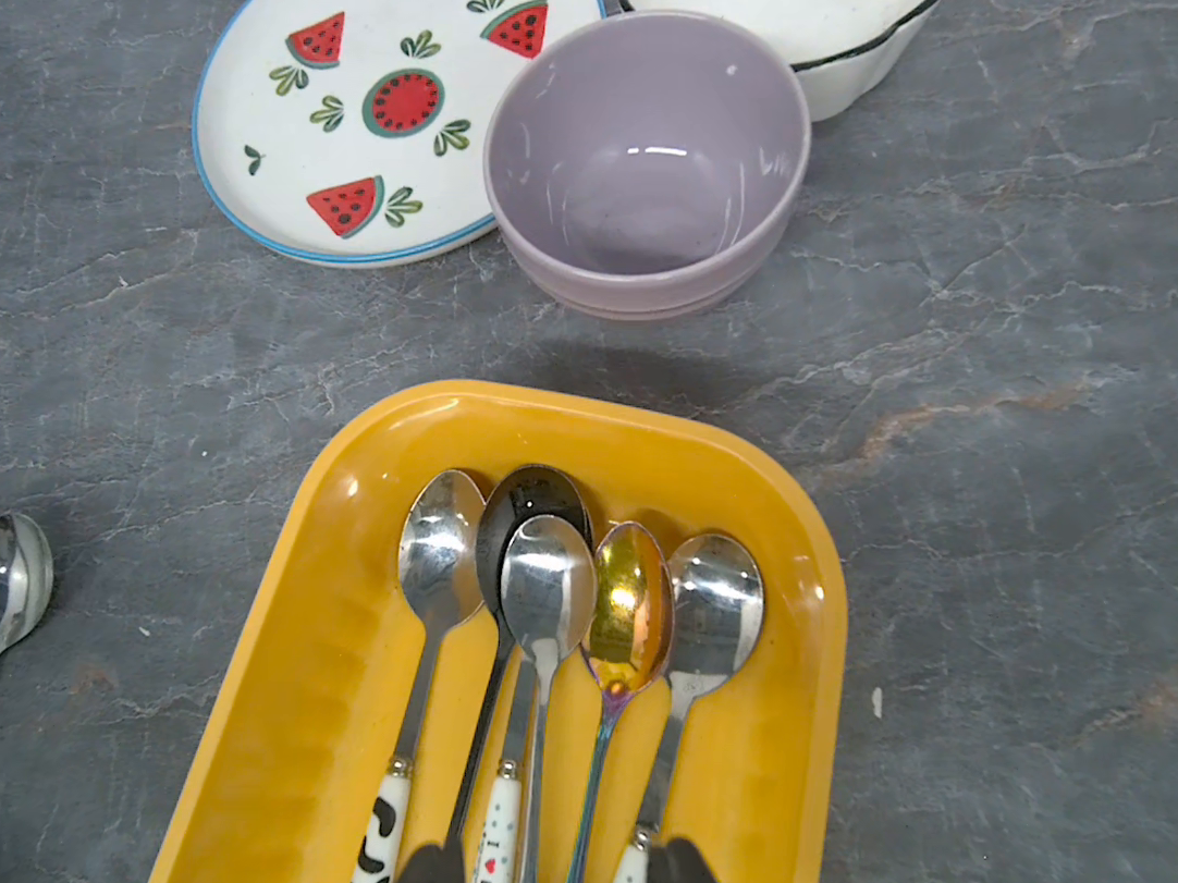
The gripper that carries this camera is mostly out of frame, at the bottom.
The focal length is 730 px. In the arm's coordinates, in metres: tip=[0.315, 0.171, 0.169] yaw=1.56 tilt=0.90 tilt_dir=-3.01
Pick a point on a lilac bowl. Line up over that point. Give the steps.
Lilac bowl: pixel (642, 151)
Spot straight below the gripper: (639, 840)
Error right in the image ≈ 0.012 m
Error up in the image ≈ 0.238 m
Image right, in the arm's axes = (cos(yaw), sin(yaw)) = (cos(1.56), sin(1.56)) = (0.011, 1.000)
Image up, in the arm's axes = (-sin(yaw), cos(yaw)) = (-1.000, 0.011)
Move = error right × image right + error up × image up = 0.012 × (0.011, 1.000) + 0.238 × (-1.000, 0.011) = (-0.238, 0.015) m
Target = tip + move = (0.315, 0.171) + (-0.238, 0.015) = (0.077, 0.186) m
Length of the move = √((-0.238)² + 0.015²) = 0.238 m
Lined up to begin with (within 0.02 m)? 0.238 ≥ 0.02, so no
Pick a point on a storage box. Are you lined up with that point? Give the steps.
Storage box: pixel (252, 772)
Spot straight below the gripper: (639, 840)
Error right in the image ≈ -0.113 m
Error up in the image ≈ 0.017 m
Image right, in the arm's axes = (cos(yaw), sin(yaw)) = (cos(1.56), sin(1.56)) = (0.011, 1.000)
Image up, in the arm's axes = (-sin(yaw), cos(yaw)) = (-1.000, 0.011)
Move = error right × image right + error up × image up = -0.113 × (0.011, 1.000) + 0.017 × (-1.000, 0.011) = (-0.018, -0.113) m
Target = tip + move = (0.315, 0.171) + (-0.018, -0.113) = (0.297, 0.058) m
Length of the move = √((-0.018)² + (-0.113)²) = 0.114 m
Lined up (within 0.02 m)? 0.114 ≥ 0.02, so no
